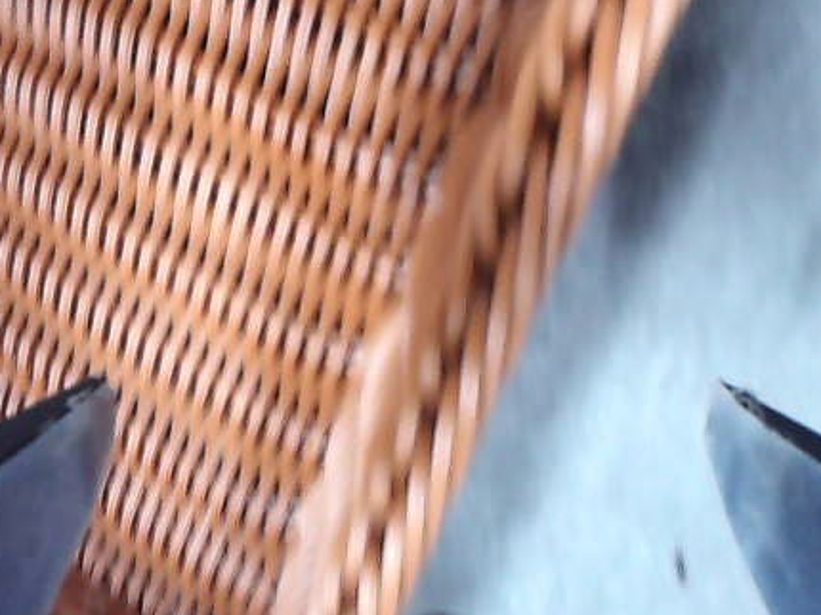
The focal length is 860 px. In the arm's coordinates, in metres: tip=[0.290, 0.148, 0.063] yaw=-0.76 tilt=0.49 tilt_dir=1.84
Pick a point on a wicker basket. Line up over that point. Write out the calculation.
Wicker basket: at (220, 94)
Going straight down, the gripper lands at: (536, 326)
Gap right in the picture ≈ -0.072 m
Gap up in the picture ≈ 0.049 m
Picture right, in the arm's axes = (cos(yaw), sin(yaw)) = (cos(-0.76), sin(-0.76)) = (0.725, -0.689)
Picture up, in the arm's axes = (-sin(yaw), cos(yaw)) = (0.689, 0.725)
Move = gap right × picture right + gap up × picture up = -0.072 × (0.725, -0.689) + 0.049 × (0.689, 0.725) = (-0.018, 0.085) m
Goal = tip + move = (0.290, 0.148) + (-0.018, 0.085) = (0.272, 0.233) m
Distance to move = √((-0.018)² + 0.085²) = 0.087 m
Already lined up (within 0.02 m)? 0.087 ≥ 0.02, so no
